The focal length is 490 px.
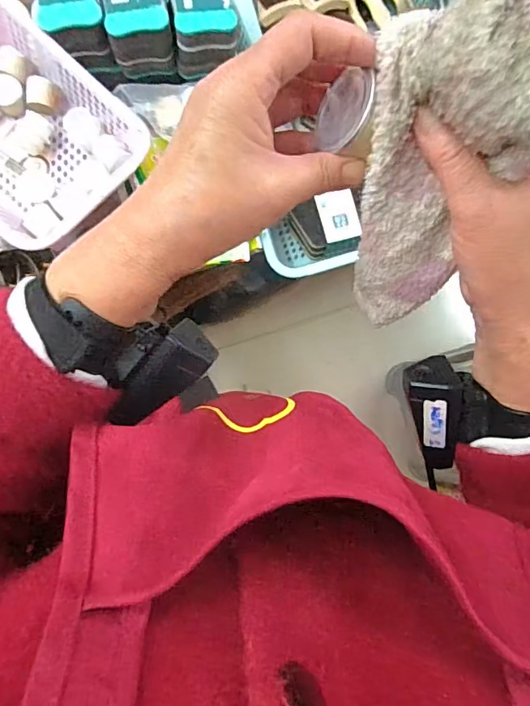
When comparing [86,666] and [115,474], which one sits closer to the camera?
[86,666]

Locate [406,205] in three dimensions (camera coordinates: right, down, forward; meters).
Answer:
(0.073, -0.076, 0.249)

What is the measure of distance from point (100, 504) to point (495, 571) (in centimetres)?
17.0

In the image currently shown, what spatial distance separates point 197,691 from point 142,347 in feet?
0.541

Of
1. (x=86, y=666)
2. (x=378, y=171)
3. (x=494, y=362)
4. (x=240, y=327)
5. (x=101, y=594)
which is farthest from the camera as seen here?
(x=240, y=327)

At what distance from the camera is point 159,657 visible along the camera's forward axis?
15.4 centimetres

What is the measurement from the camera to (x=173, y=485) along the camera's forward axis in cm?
21.8

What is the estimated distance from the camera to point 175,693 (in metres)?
0.145

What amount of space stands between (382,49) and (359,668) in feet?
0.814

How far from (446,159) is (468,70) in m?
0.041

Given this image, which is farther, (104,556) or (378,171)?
(378,171)

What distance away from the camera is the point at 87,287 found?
231 millimetres

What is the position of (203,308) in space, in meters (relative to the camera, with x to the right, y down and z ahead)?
(-0.128, -0.095, 1.026)

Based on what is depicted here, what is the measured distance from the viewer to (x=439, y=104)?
8.20 inches

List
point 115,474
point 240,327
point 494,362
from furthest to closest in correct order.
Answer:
point 240,327
point 494,362
point 115,474

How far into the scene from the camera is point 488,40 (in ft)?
0.599

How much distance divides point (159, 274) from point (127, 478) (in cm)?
9.5

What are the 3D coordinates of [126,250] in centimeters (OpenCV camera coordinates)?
(-6.4, -4.8, 22.8)

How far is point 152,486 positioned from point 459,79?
0.211m

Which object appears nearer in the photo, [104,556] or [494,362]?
[104,556]

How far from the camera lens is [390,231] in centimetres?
26.1

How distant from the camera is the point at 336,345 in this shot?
1188mm

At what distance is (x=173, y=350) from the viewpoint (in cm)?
26.5
